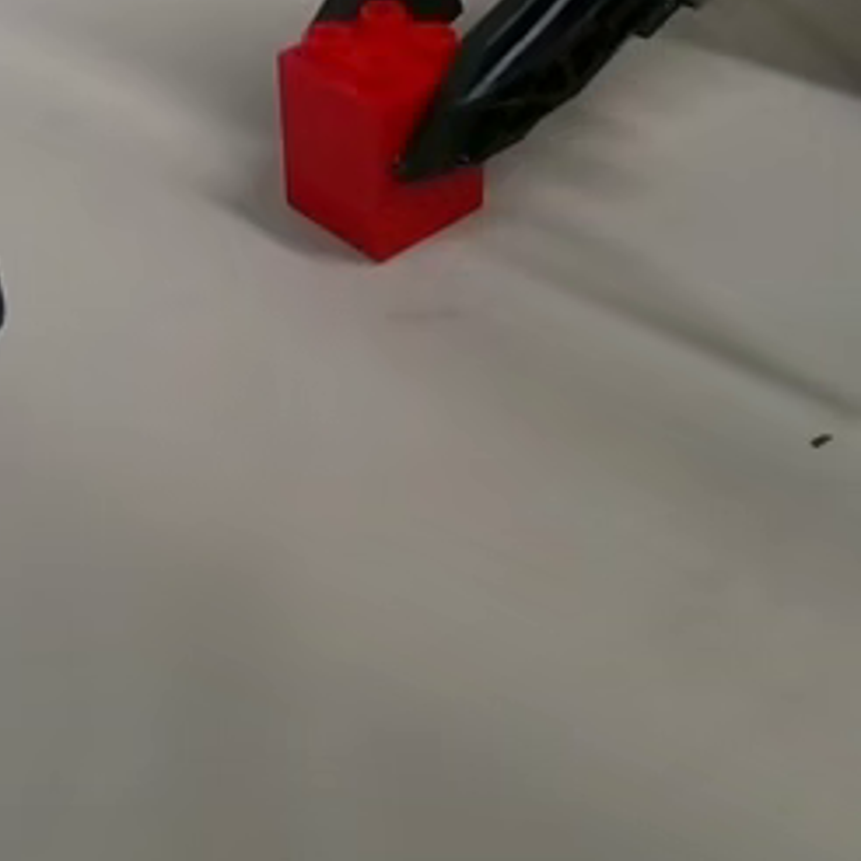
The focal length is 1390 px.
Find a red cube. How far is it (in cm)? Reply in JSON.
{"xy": [379, 124], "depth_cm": 27.0}
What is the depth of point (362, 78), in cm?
27.3
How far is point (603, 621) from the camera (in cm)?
21.7
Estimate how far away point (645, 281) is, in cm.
29.1
